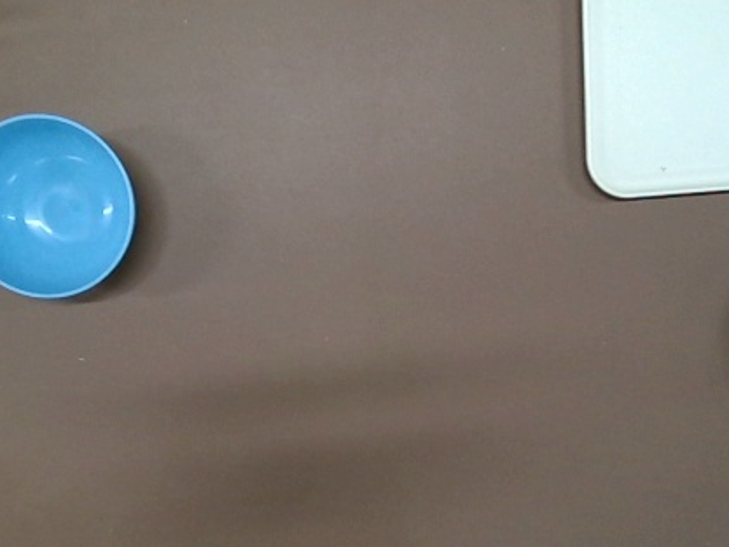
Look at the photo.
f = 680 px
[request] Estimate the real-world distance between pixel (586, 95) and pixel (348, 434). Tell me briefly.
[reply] About 336 mm, straight-line.
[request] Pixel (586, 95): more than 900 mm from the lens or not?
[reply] no
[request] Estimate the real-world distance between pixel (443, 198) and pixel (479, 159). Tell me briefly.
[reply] Just about 42 mm.
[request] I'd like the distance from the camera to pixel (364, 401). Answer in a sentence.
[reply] It's about 561 mm away.
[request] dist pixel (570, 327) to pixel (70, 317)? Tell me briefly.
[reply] Close to 413 mm.
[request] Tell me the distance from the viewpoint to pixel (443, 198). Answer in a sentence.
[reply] It's 557 mm away.
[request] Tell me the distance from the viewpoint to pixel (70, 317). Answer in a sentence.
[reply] I'd say 545 mm.
